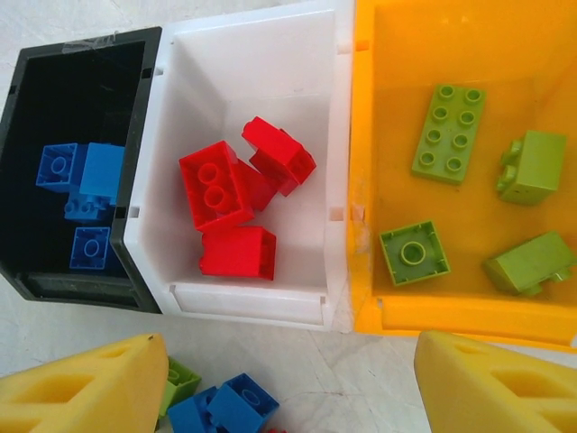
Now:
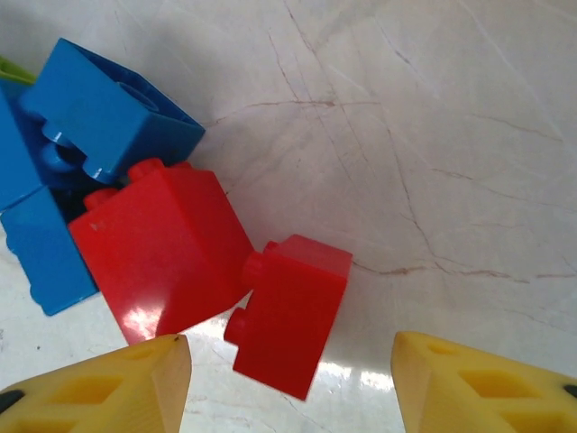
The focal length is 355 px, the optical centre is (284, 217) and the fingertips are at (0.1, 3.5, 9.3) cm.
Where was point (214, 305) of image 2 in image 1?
out of view
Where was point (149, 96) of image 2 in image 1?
[253, 391]
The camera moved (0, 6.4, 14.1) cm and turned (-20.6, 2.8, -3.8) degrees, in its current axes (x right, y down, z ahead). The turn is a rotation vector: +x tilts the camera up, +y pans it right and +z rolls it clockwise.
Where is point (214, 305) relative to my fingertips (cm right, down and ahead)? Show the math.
In image 1: out of view, so can't triangulate
Estimated depth: about 8.5 cm
Right of the camera = (x - centre x) * depth / focal length = (214 - 284) * 8.5 / 355 = -1.7 cm
Down from the camera = (y - centre y) * depth / focal length = (305 - 217) * 8.5 / 355 = 2.1 cm
Offset = (right, down, depth) - fingertips = (-1.7, 2.1, 8.5) - (0.1, 3.5, 9.3) = (-1.8, -1.4, -0.8) cm
Between the fingers? maybe
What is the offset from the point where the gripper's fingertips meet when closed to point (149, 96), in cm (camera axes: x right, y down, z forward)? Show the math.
In image 1: (253, 391)
Lens distortion: small
With the camera's turn undone = (253, 391) rotated by (20.6, -2.8, 3.8) degrees = (233, 249)
Parallax in y = 249 - 96 = 153 px
Pixels from centre = 249 - 217 = 32 px
Depth = (focal length * move down - pixels from centre * move ahead) / parallax = (355 * 6.4 - 32 * 14.1) / 153 = (2272 - 451.2) / 153 = 1820.8 / 153 = 11.9 cm
Right of the camera = (x - centre x) * depth / focal length = (149 - 284) * 11.9 / 355 = -4.5 cm
Down from the camera = (y - centre y) * depth / focal length = (96 - 217) * 11.9 / 355 = -4.1 cm
Offset = (right, down, depth) - fingertips = (-4.5, -4.1, 11.9) - (0.1, 3.5, 9.3) = (-4.6, -7.6, 2.6) cm
Between the fingers? no
